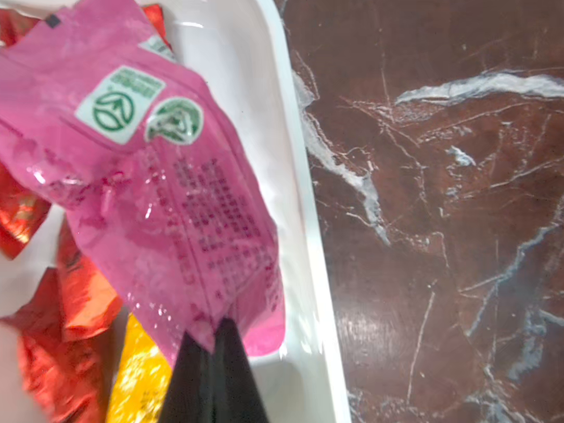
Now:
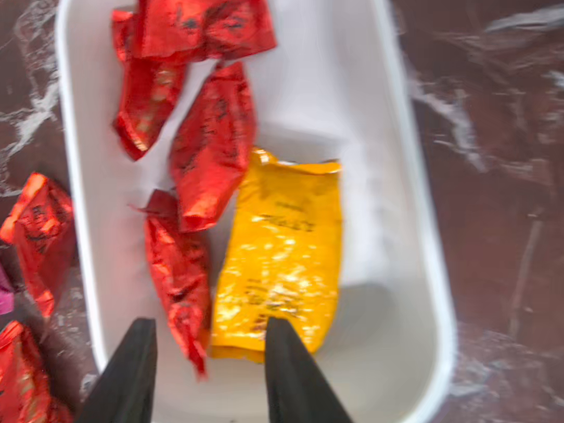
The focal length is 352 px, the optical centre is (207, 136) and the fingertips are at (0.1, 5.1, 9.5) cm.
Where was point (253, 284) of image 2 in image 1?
[150, 397]
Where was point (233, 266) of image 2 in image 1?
[127, 379]
